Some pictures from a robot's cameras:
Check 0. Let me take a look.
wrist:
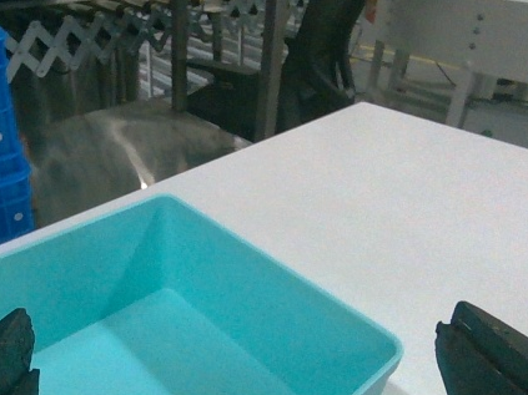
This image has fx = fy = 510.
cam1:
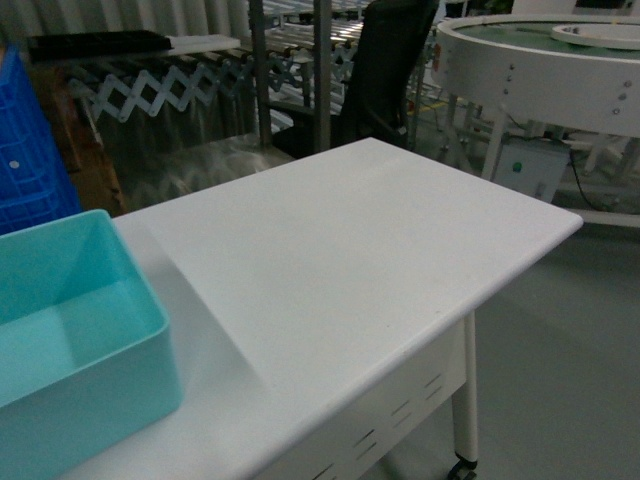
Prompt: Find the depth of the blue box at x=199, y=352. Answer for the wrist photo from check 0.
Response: About 16.3 inches.

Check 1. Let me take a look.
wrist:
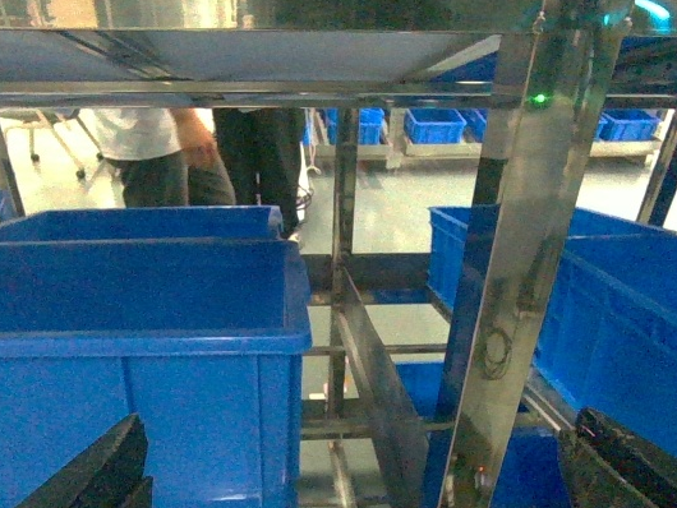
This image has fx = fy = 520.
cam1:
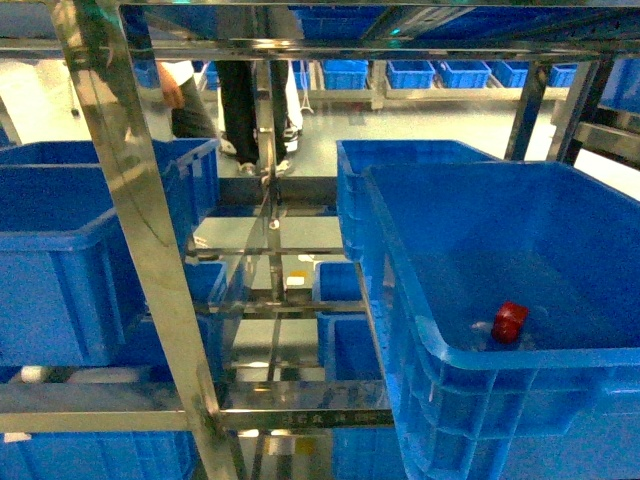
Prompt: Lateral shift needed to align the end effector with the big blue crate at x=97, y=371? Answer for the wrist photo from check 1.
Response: 6.6 inches to the left.

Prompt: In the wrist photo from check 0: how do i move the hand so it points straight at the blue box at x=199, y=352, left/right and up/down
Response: 0.3 inches to the left, 9.7 inches down.

